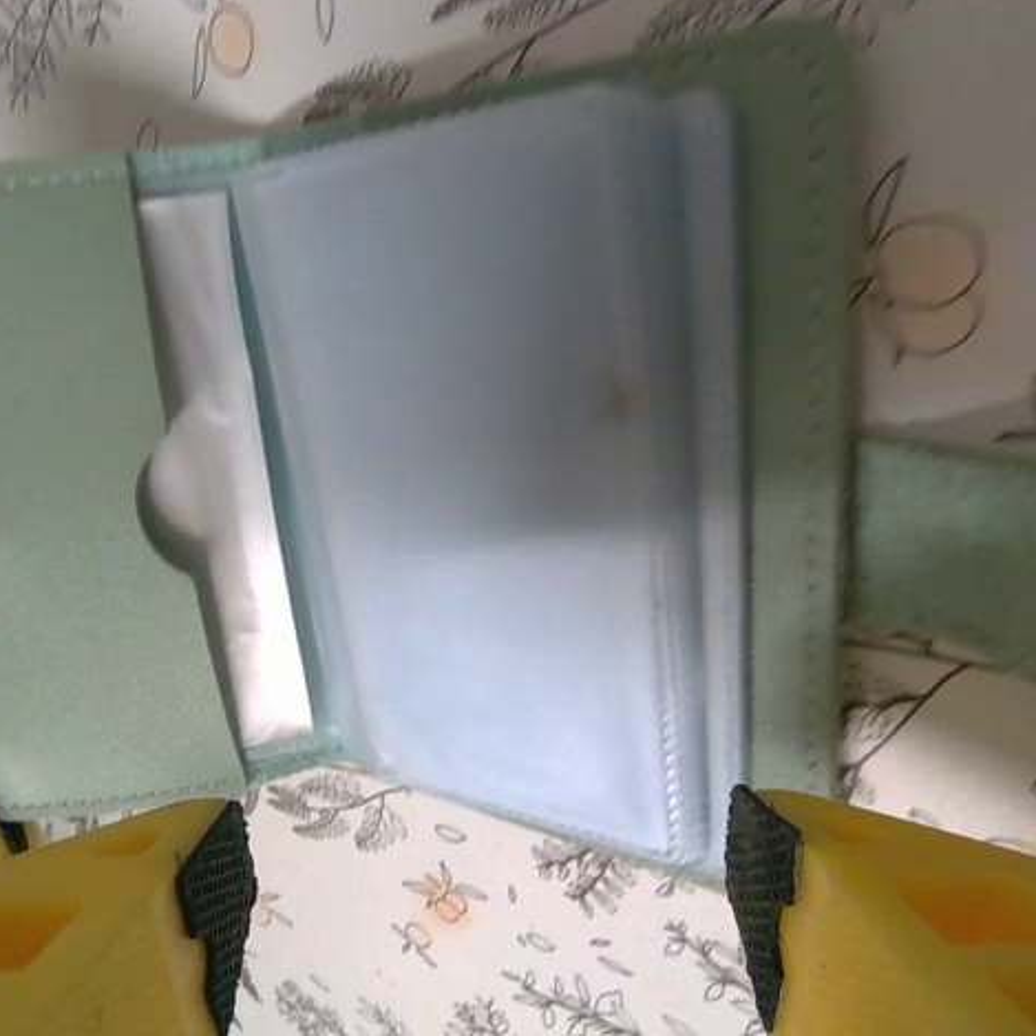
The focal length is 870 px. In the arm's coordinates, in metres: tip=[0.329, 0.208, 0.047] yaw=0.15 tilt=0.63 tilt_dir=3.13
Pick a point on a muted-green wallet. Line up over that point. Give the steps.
Muted-green wallet: pixel (524, 334)
Where the gripper would land: (618, 705)
Gap right in the image ≈ -0.014 m
Gap up in the image ≈ 0.049 m
Image right, in the arm's axes = (cos(yaw), sin(yaw)) = (cos(0.15), sin(0.15)) = (0.989, 0.149)
Image up, in the arm's axes = (-sin(yaw), cos(yaw)) = (-0.149, 0.989)
Move = gap right × image right + gap up × image up = -0.014 × (0.989, 0.149) + 0.049 × (-0.149, 0.989) = (-0.021, 0.046) m
New position = tip + move = (0.329, 0.208) + (-0.021, 0.046) = (0.308, 0.254) m
Length of the move = √((-0.021)² + 0.046²) = 0.051 m
Already lined up (within 0.02 m)? 0.051 ≥ 0.02, so no
